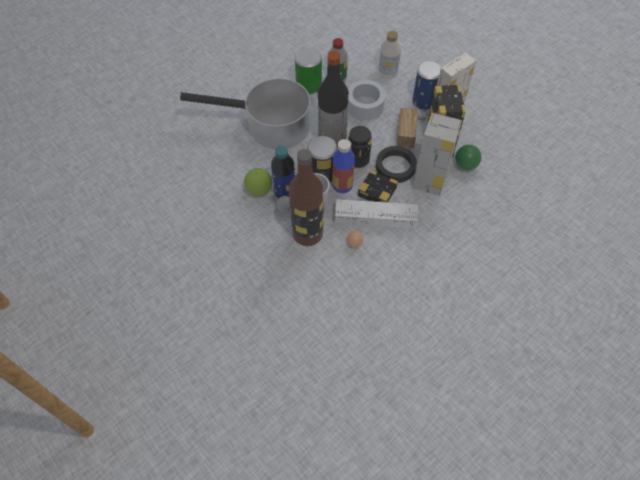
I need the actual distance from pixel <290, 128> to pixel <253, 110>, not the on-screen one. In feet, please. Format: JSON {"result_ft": 0.5}
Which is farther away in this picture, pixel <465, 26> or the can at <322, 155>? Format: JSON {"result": "pixel <465, 26>"}
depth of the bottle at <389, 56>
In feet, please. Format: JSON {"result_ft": 5.6}
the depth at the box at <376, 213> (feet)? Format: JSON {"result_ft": 4.9}
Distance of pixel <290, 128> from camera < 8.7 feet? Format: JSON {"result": true}
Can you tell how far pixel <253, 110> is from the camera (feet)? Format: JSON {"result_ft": 5.5}
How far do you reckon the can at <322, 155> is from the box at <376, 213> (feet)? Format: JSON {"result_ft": 0.6}
